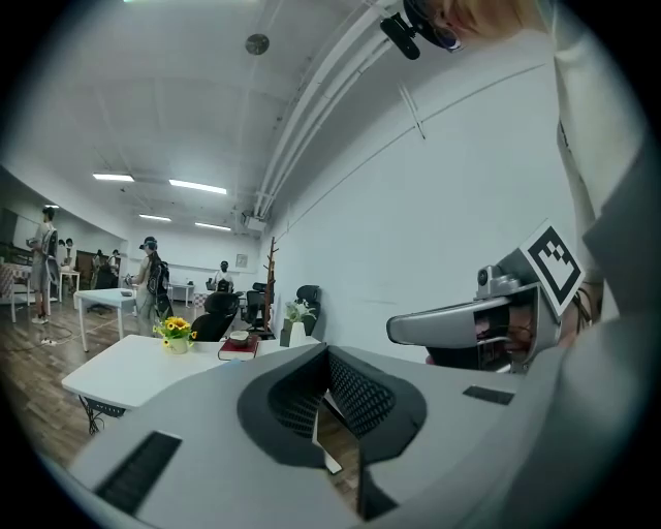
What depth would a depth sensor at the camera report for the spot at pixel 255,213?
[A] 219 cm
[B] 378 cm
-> [B]
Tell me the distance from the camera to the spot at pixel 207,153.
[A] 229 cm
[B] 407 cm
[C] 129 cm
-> [A]
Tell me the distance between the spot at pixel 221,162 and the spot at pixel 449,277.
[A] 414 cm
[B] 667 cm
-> [A]
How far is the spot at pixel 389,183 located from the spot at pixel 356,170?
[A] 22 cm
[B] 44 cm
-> [B]
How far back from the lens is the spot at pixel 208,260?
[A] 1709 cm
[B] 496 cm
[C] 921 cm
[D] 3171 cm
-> [B]
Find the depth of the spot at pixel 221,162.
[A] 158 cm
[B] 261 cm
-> [B]
